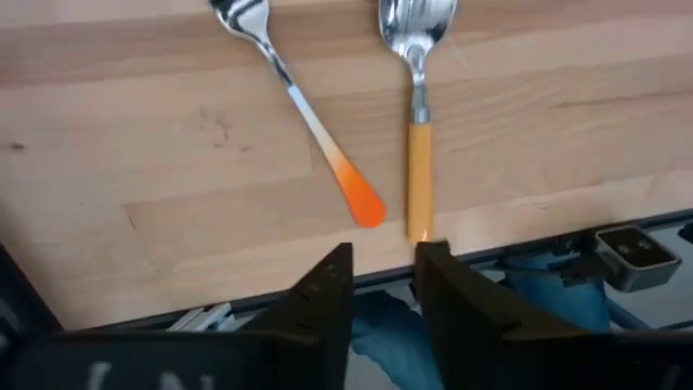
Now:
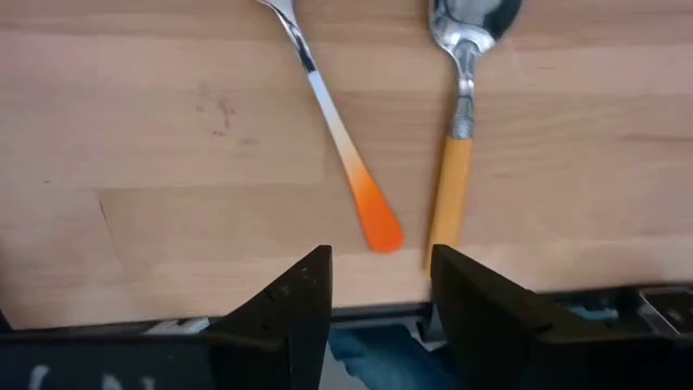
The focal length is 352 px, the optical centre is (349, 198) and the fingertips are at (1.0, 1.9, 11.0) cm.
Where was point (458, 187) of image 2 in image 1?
[425, 165]
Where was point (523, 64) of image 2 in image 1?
[464, 55]
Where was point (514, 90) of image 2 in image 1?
[460, 78]
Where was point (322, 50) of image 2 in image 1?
[296, 66]
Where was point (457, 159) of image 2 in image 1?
[421, 141]
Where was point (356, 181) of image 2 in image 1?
[340, 170]
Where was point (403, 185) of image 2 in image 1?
[379, 168]
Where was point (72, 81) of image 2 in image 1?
[89, 120]
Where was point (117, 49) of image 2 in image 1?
[125, 88]
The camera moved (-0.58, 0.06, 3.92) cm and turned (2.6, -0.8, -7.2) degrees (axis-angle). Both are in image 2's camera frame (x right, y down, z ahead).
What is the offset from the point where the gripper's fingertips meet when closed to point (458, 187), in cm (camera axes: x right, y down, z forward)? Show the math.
Match in image 1: (425, 165)
Lens distortion: small
Corrected for the turn = (425, 165) rotated by (-2.6, 0.8, 7.2) degrees = (432, 191)
Shift in x = 432 - 458 = -26 px
Pixels from centre = 432 - 349 = 83 px
Depth = (focal length * move right - pixels from centre * move ahead) / shift = (352 * (-0.58) - 83 * 3.92) / (-26) = (-204.16 - 325.36) / (-26) = -529.52 / (-26) = 20.4 cm
Right of the camera = (x - centre x) * depth / focal length = (458 - 349) * 20.4 / 352 = 6.3 cm
Down from the camera = (y - centre y) * depth / focal length = (187 - 198) * 20.4 / 352 = -0.6 cm
Offset = (right, down, depth) - fingertips = (6.3, -0.6, 20.4) - (1.0, 1.9, 11.0) = (5.3, -2.5, 9.4) cm
If I closed now, would that point be between the fingertips? no
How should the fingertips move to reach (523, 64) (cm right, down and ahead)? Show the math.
Match in image 1: (464, 55)
Lens distortion: small
Corrected for the turn = (464, 55) rotated by (-2.6, 0.8, 7.2) degrees = (483, 88)
Shift in x = 483 - 523 = -40 px
Pixels from centre = 483 - 349 = 134 px
Depth = (focal length * move right - pixels from centre * move ahead) / shift = (352 * (-0.58) - 134 * 3.92) / (-40) = (-204.16 - 525.28) / (-40) = -729.44 / (-40) = 18.2 cm
Right of the camera = (x - centre x) * depth / focal length = (523 - 349) * 18.2 / 352 = 9.0 cm
Down from the camera = (y - centre y) * depth / focal length = (64 - 198) * 18.2 / 352 = -6.9 cm
Offset = (right, down, depth) - fingertips = (9.0, -6.9, 18.2) - (1.0, 1.9, 11.0) = (8.0, -8.8, 7.2) cm
If I closed now, would that point be between the fingertips? no
